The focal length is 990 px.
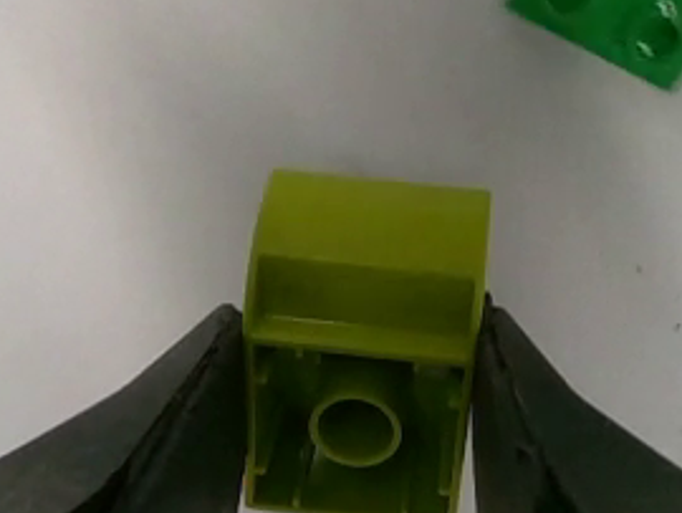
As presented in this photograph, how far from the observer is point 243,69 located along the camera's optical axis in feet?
0.598

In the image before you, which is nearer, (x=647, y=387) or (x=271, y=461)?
(x=271, y=461)

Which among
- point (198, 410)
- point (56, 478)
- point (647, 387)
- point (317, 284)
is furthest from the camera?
point (647, 387)

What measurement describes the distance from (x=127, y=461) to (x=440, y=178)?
4.17 inches

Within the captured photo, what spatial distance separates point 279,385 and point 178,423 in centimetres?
4.6

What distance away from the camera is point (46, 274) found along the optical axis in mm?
212

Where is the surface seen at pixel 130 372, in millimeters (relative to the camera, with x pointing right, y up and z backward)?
(-45, -25, -220)

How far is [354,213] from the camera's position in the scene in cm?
14.0

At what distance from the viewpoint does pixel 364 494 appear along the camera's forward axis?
14.9cm

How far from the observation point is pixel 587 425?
97 millimetres

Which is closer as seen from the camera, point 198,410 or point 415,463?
point 198,410

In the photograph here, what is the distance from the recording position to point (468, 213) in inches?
5.56

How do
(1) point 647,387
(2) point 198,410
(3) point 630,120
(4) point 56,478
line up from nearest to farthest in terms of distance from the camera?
(4) point 56,478, (2) point 198,410, (3) point 630,120, (1) point 647,387

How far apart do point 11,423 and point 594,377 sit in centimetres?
13.2

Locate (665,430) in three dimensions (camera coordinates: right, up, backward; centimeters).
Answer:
(6.5, -3.5, -19.7)

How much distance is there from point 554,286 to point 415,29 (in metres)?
0.056

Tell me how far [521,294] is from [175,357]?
0.088 meters

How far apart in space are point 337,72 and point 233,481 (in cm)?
8.0

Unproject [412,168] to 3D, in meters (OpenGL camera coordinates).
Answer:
(0.014, 0.017, -0.184)

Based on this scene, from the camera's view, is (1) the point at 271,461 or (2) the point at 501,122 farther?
(2) the point at 501,122

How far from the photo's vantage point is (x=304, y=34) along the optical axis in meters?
0.177

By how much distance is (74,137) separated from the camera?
19.6cm

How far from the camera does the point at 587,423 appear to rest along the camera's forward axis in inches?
3.84
